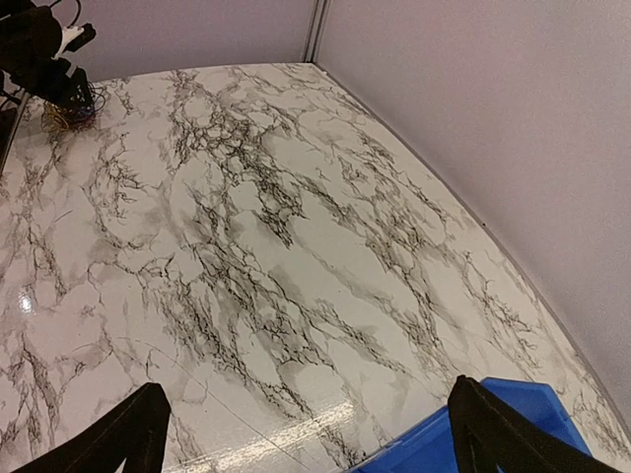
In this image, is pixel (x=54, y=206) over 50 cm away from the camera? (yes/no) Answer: No
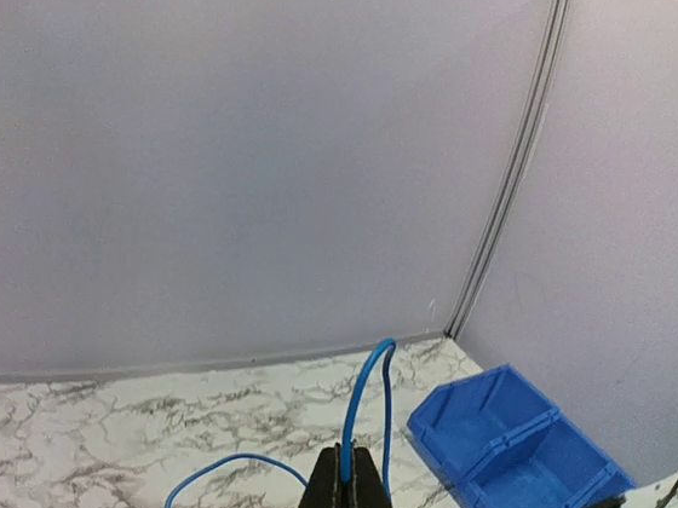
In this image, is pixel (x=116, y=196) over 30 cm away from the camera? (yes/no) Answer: Yes
